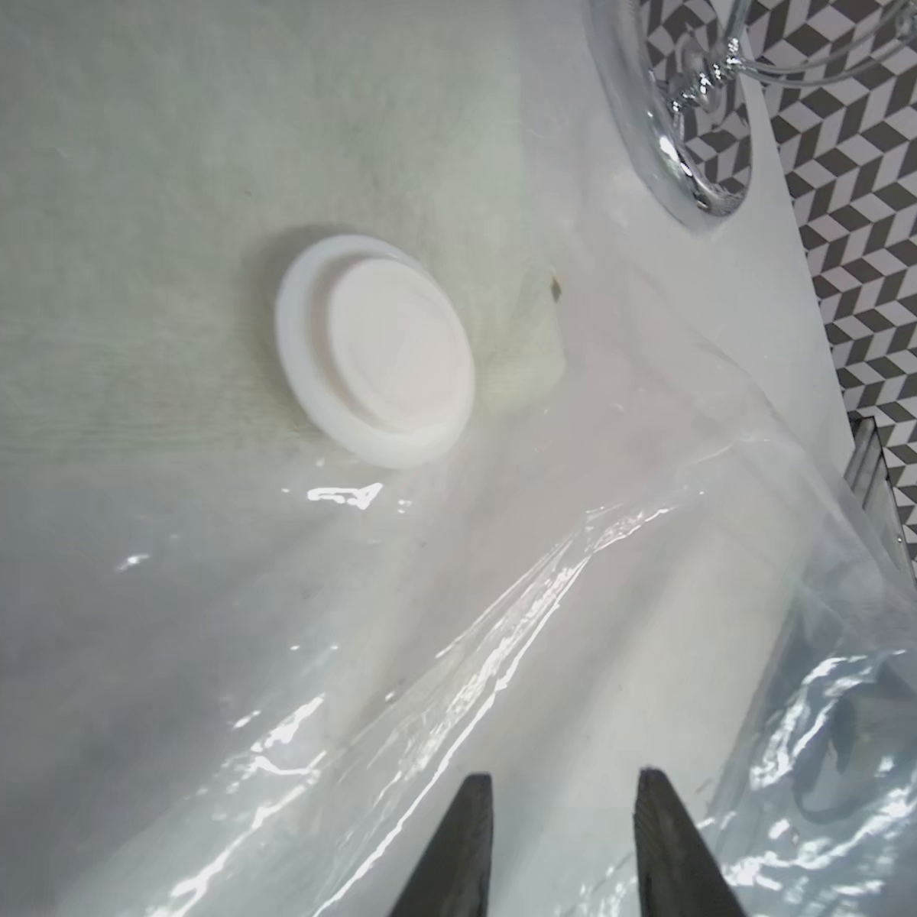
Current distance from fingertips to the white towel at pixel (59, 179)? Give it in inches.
I estimate 5.3 inches.
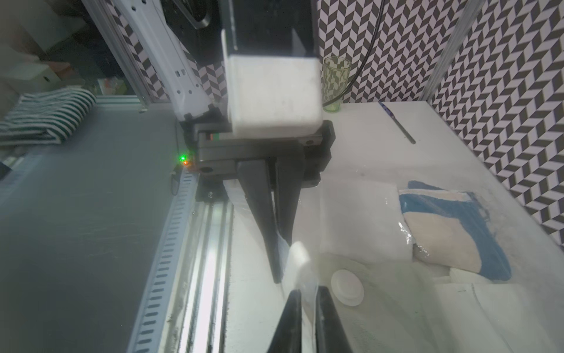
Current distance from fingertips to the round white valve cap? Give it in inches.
I estimate 11.3 inches.
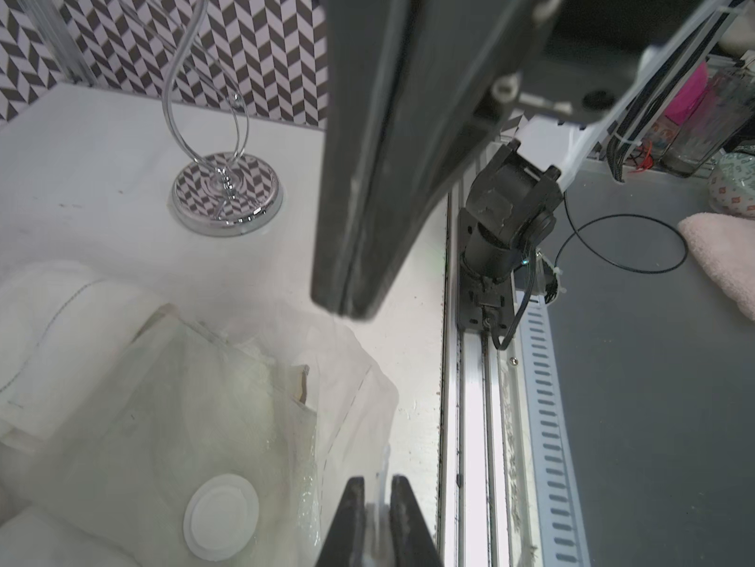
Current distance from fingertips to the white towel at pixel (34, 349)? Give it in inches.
I estimate 14.1 inches.
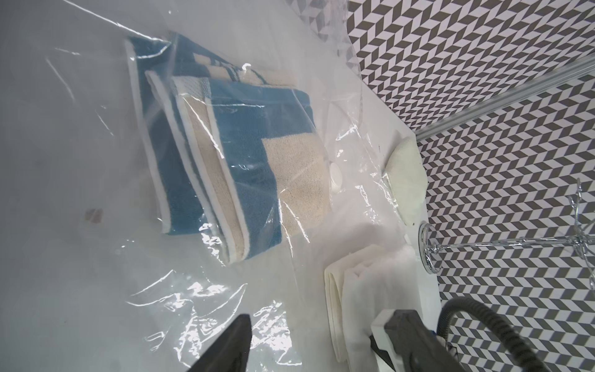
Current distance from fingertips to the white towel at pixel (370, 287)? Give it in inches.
I estimate 9.6 inches.
